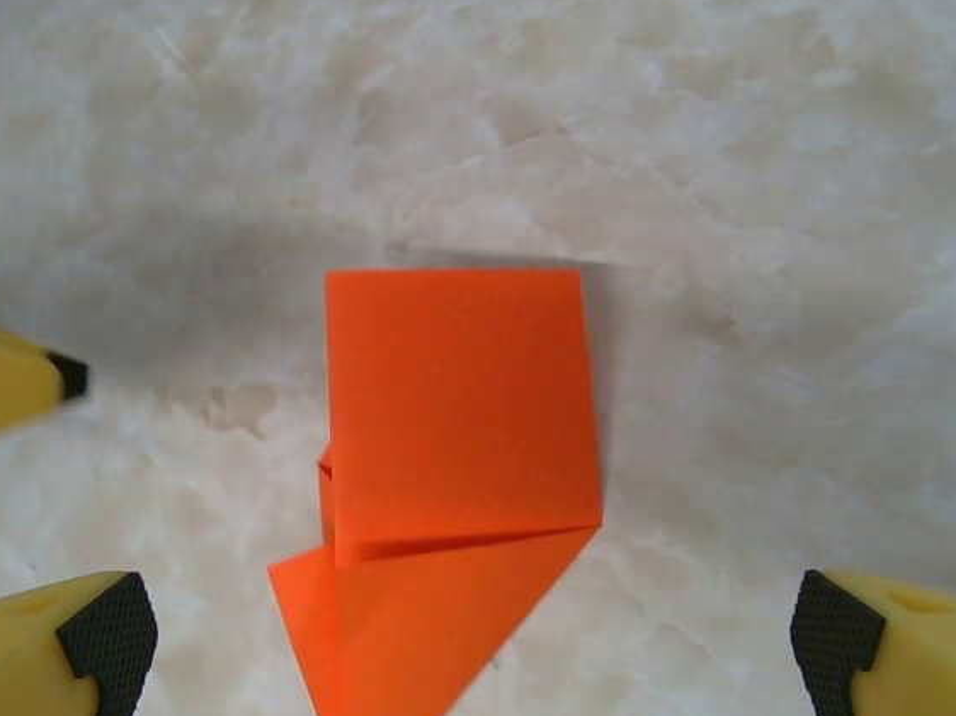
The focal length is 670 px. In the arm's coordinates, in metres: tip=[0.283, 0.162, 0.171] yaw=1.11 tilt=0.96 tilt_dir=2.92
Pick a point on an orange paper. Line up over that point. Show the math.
Orange paper: at (461, 499)
Going straight down, the gripper lands at: (624, 653)
Offset right in the image: about -0.047 m
Offset up in the image: about 0.050 m
Image right, in the arm's axes = (cos(yaw), sin(yaw)) = (cos(1.11), sin(1.11)) = (0.445, 0.896)
Image up, in the arm's axes = (-sin(yaw), cos(yaw)) = (-0.896, 0.445)
Move = offset right * image right + offset up * image up = -0.047 * (0.445, 0.896) + 0.050 * (-0.896, 0.445) = (-0.066, -0.020) m
Goal = tip + move = (0.283, 0.162) + (-0.066, -0.020) = (0.217, 0.142) m
Distance to move = sqrt((-0.066)^2 + (-0.020)^2) = 0.069 m
Lined up to begin with (within 0.02 m)? 0.069 >= 0.02, so no
